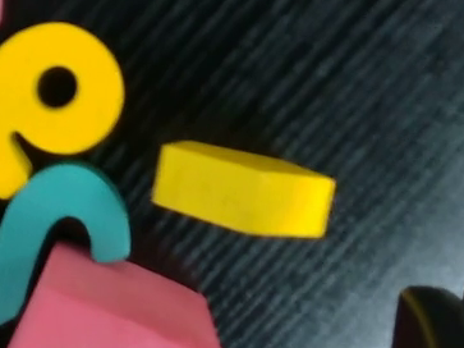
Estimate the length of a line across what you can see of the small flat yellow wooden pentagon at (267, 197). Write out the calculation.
Actual size: about 3.5 cm
Endpoints: (156, 173), (329, 211)
Size in the image = sqrt((329 - 156)^2 + (211 - 173)^2) = 177 px
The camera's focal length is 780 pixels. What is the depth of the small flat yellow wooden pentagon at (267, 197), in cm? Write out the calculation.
Distance from the camera = focal length * actual size / size in the image = 780 * 3.5 / 177 = 15.4 cm
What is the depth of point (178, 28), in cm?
17.1
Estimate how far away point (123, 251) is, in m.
0.17
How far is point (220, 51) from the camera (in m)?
0.17
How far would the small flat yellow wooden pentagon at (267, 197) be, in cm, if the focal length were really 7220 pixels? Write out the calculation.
Distance from the camera = focal length * actual size / size in the image = 7220 * 3.5 / 177 = 142.8 cm
